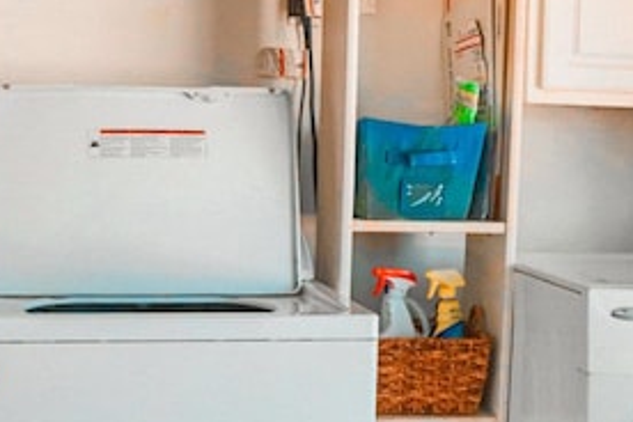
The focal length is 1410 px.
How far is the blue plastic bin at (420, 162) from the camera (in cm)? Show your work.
Edge pixels: (356, 168), (480, 168)
Physical size ≈ 23.7 cm
Size in the image = 480 - 356 = 124 px
Distance from the camera = focal length · physical size / size in the image = 1410 · 23.7 / 124 = 269.5 cm
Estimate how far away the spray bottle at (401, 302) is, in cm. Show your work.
Edge pixels: (394, 267), (405, 338)
Physical size ≈ 14.1 cm
Size in the image = √((405 - 394)² + (338 - 267)²) = 72 px
Distance from the camera = focal length · physical size / size in the image = 1410 · 14.1 / 72 = 276.1 cm
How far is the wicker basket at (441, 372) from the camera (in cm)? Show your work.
Edge pixels: (376, 376), (490, 376)
Physical size ≈ 21.6 cm
Size in the image = 490 - 376 = 114 px
Distance from the camera = focal length · physical size / size in the image = 1410 · 21.6 / 114 = 267.2 cm
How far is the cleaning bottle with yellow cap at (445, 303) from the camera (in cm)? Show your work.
Edge pixels: (444, 269), (448, 336)
Physical size ≈ 13.5 cm
Size in the image = √((448 - 444)² + (336 - 269)²) = 67 px
Distance from the camera = focal length · physical size / size in the image = 1410 · 13.5 / 67 = 284.1 cm
